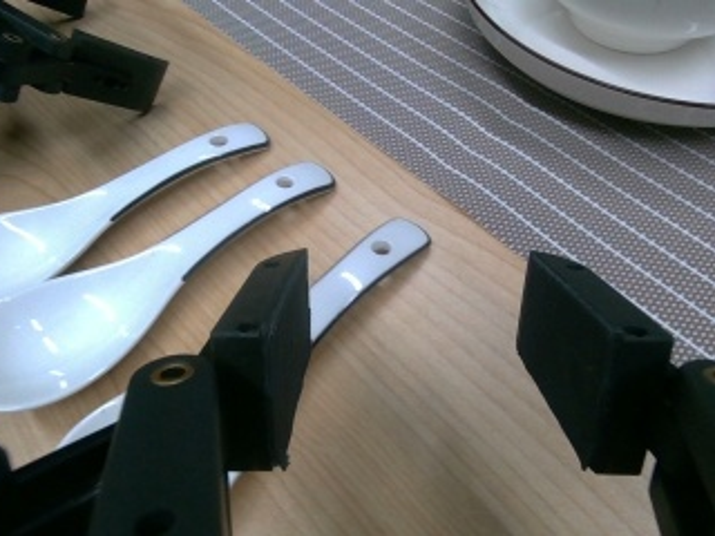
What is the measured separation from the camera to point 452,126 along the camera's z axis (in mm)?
205

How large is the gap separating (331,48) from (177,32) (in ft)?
0.270

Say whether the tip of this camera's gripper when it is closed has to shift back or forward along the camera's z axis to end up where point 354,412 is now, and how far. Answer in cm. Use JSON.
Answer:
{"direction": "forward", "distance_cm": 3.4}

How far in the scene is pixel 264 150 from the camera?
0.667 feet

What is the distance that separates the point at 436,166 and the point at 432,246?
0.039m

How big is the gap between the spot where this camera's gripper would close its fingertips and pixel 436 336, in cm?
5.0

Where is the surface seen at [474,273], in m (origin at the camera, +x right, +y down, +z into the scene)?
(0.041, 0.002, 0.168)

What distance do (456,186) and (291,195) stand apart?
0.063 meters

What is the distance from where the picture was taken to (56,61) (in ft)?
0.568

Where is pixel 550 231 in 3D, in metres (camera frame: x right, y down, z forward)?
(0.071, -0.013, 0.175)

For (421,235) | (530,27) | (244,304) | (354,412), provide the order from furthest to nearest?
(530,27) > (421,235) > (354,412) > (244,304)

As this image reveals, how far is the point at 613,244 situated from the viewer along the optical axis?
0.171m

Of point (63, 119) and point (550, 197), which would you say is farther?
point (63, 119)

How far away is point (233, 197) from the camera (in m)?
0.175

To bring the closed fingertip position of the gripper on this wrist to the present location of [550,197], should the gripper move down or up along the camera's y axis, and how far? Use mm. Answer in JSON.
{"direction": "up", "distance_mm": 33}

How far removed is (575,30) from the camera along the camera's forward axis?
0.224m

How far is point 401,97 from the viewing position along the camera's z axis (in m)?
0.216

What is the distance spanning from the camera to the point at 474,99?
0.213 meters

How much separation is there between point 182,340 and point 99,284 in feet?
0.105

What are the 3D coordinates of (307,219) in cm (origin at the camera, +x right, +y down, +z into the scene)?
(-1.9, -1.8, 18.4)

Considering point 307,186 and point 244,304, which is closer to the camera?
point 244,304

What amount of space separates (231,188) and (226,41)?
97 mm

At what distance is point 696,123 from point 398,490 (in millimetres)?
164

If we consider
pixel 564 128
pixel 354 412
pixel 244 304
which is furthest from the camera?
pixel 564 128

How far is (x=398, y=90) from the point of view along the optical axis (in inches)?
8.59

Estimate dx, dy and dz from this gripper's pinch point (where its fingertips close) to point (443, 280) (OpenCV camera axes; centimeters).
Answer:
(1.9, -0.2, 5.5)
